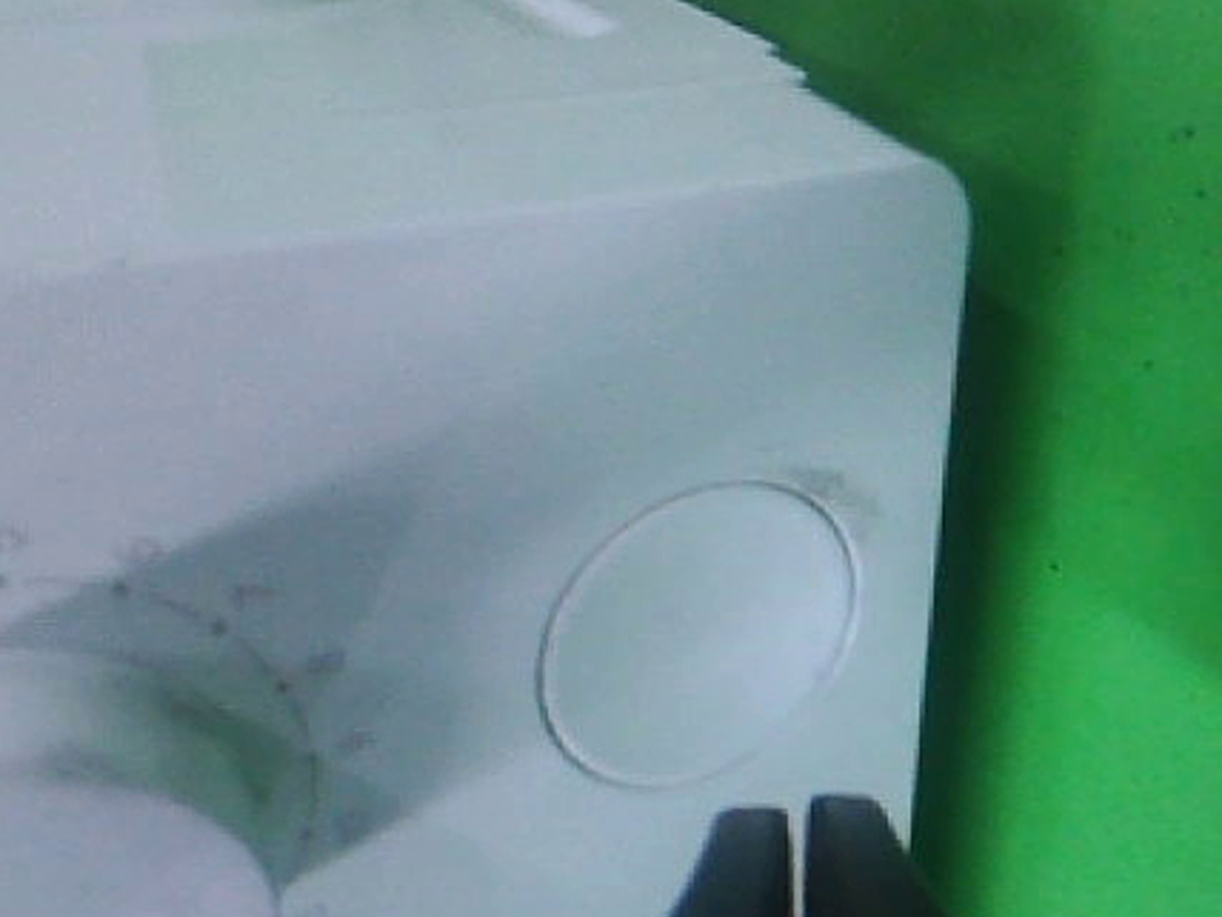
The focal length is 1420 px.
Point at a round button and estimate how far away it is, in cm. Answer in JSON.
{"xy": [700, 632], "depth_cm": 13.9}
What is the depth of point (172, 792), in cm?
10.5
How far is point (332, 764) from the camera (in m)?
0.127
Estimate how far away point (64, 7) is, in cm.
16.2
